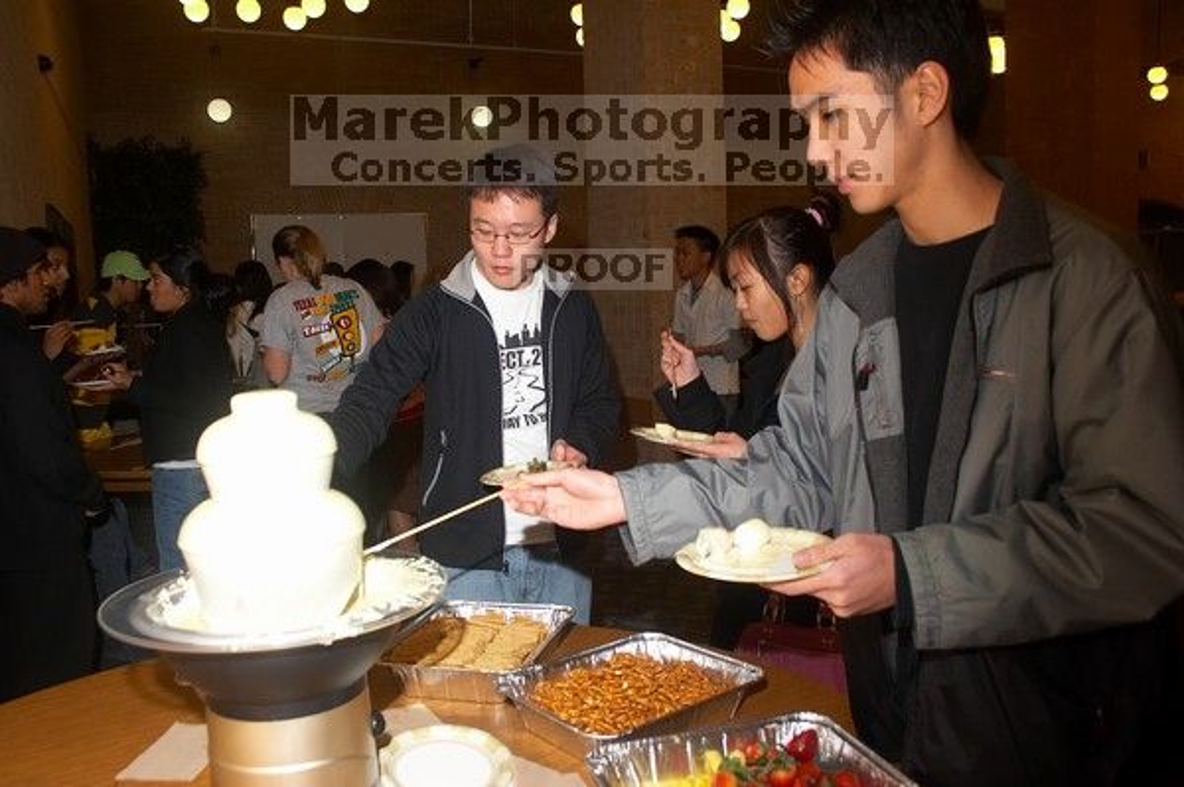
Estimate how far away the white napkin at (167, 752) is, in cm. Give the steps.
Opposite edges: (119, 771), (204, 771)
Actual span ≈ 14.4 cm
Apparent span = 204 − 119 = 85 px
Focal length ≈ 1060 px
Distance = focal length × actual span ÷ apparent span = 1060 × 14.4 ÷ 85 = 179.6 cm
